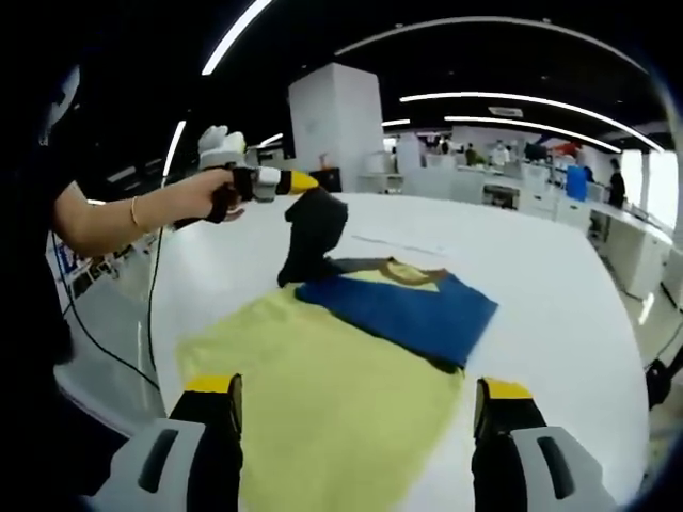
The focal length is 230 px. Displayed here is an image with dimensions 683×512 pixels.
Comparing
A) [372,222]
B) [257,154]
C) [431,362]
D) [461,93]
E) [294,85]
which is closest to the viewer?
[431,362]

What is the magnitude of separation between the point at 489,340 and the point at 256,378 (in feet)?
0.962

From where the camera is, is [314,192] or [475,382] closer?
[475,382]

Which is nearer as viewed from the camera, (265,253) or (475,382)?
(475,382)

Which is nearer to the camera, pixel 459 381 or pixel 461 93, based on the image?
pixel 459 381

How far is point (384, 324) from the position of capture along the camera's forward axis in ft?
0.972

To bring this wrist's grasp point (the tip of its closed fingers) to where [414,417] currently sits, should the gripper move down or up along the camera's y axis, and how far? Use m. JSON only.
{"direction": "down", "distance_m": 0.080}

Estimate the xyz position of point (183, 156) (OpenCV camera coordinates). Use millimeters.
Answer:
(-3876, -2676, 3472)

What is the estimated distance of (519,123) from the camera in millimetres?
3798

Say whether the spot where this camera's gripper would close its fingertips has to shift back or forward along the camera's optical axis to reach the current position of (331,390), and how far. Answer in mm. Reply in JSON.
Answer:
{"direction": "forward", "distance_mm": 89}

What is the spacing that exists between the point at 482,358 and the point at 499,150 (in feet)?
20.309

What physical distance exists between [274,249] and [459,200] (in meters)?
0.890

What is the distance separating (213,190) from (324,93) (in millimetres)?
3136

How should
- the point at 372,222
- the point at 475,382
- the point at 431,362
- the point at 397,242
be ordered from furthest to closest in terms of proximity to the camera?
the point at 372,222
the point at 397,242
the point at 431,362
the point at 475,382

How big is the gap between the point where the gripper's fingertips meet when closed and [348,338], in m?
0.161

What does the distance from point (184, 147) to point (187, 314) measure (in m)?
5.480

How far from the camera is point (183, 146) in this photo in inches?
131.95

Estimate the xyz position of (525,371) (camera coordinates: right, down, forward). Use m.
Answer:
(0.197, 0.112, 0.190)

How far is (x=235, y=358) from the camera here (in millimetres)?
262

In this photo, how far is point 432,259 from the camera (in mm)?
463

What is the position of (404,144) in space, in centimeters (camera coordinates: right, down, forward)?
(56.6, -147.8, 222.1)

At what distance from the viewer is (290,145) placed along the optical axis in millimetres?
3045

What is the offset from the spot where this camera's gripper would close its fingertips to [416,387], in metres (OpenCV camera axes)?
(0.053, 0.062, 0.081)

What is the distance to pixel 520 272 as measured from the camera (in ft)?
1.226

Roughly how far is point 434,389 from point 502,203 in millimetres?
4128

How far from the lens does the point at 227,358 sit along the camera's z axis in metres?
0.261

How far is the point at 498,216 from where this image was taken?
2.397ft
